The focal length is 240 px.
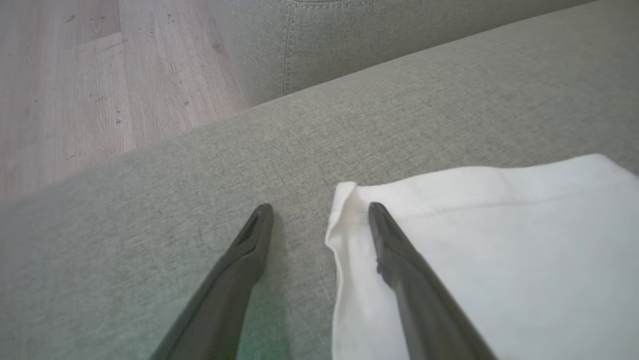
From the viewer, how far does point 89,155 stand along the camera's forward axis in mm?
523

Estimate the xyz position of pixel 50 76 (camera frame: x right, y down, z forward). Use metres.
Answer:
(-0.713, -0.303, 0.604)

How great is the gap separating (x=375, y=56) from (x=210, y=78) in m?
0.510

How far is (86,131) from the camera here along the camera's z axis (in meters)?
0.544

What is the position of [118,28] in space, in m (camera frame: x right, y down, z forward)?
(-0.579, -0.467, 0.671)

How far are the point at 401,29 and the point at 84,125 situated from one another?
70.6cm

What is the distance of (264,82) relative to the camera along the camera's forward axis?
0.283 meters

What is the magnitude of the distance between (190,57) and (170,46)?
7.7 centimetres

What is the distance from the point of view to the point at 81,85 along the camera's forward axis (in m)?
0.592

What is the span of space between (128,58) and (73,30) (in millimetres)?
247

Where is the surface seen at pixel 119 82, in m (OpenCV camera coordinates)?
(-0.507, -0.275, 0.599)

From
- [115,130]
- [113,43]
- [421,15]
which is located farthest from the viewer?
[113,43]

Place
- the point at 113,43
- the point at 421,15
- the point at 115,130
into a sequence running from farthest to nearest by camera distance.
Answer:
the point at 113,43
the point at 115,130
the point at 421,15

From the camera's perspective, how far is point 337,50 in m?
0.244

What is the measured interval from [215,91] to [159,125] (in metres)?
0.155

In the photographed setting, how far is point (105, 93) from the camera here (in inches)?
23.04

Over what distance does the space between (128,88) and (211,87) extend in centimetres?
20.9

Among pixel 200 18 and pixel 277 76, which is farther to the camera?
pixel 200 18

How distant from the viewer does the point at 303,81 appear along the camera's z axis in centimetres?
26.3

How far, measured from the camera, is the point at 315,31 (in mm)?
231

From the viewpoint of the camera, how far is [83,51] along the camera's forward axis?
636 mm

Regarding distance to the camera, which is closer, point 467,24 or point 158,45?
point 467,24

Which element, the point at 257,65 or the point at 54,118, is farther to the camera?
the point at 54,118
